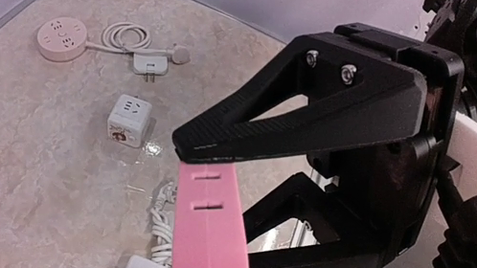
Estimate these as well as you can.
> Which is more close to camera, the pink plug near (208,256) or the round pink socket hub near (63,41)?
the pink plug
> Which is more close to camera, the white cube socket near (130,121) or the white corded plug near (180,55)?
the white cube socket
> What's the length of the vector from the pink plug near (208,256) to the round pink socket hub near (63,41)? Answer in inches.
24.7 in
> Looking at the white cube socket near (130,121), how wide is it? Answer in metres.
0.060 m
